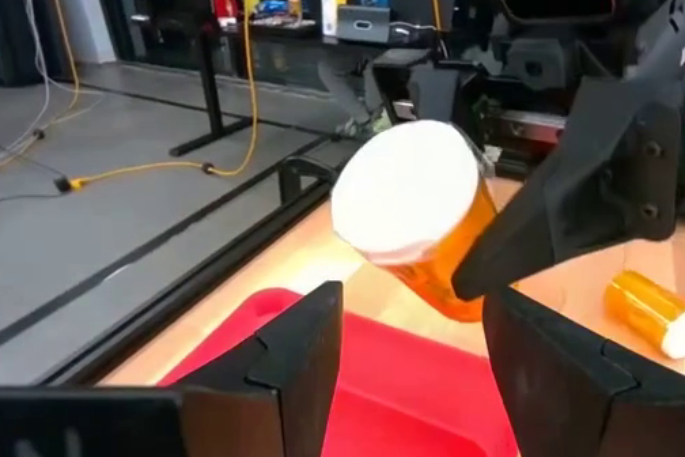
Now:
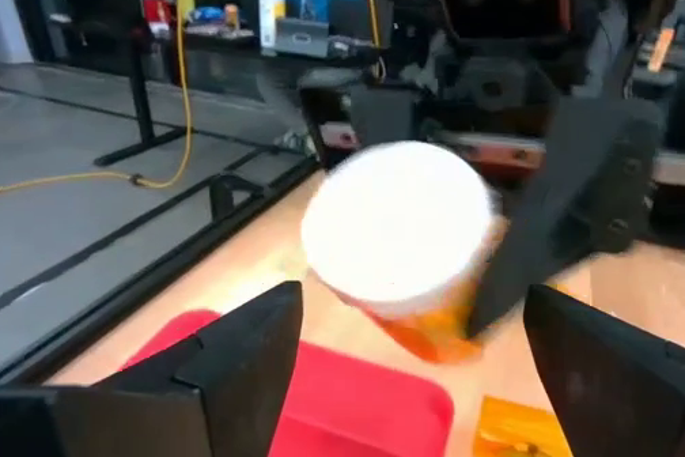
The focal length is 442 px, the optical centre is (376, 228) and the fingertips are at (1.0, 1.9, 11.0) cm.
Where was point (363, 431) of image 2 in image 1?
[433, 412]
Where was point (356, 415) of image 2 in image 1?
[426, 396]
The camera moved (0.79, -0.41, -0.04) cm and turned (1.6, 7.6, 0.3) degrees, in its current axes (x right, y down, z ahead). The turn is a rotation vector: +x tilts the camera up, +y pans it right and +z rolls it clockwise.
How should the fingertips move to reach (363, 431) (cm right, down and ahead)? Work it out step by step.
Match in image 1: (433, 412)
Lens distortion: small, but there's too little parallax to triangulate reliably
Depth by eye ≈ 28.9 cm
Right of the camera = (x − centre x) × depth ÷ focal length = (363 − 376) × 28.9 ÷ 442 = -0.8 cm
Down from the camera = (y − centre y) × depth ÷ focal length = (431 − 228) × 28.9 ÷ 442 = 13.3 cm
From the fingertips = (right, down, depth) − fingertips = (-0.8, 13.3, 28.9) − (1.0, 1.9, 11.0) = (-1.8, 11.4, 17.9) cm
Between the fingers? no
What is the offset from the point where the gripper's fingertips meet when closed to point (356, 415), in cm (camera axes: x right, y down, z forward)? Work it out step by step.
Match in image 1: (426, 396)
Lens distortion: small
Corrected for the turn = (426, 396) rotated by (-1.6, -7.6, -0.3) degrees = (368, 409)
Parallax in x = 368 − 356 = 12 px
Pixels from centre = 368 − 376 = -8 px
Depth = (focal length × move right − pixels from centre × move ahead) ÷ parallax = (442 × 0.79 − (-8) × (-0.04)) ÷ 12 = (349.18 − 0.32) ÷ 12 = 348.86 ÷ 12 = 29.1 cm
Right of the camera = (x − centre x) × depth ÷ focal length = (356 − 376) × 29.1 ÷ 442 = -1.3 cm
Down from the camera = (y − centre y) × depth ÷ focal length = (415 − 228) × 29.1 ÷ 442 = 12.3 cm
From the fingertips = (right, down, depth) − fingertips = (-1.3, 12.3, 29.1) − (1.0, 1.9, 11.0) = (-2.3, 10.4, 18.1) cm
Between the fingers? no
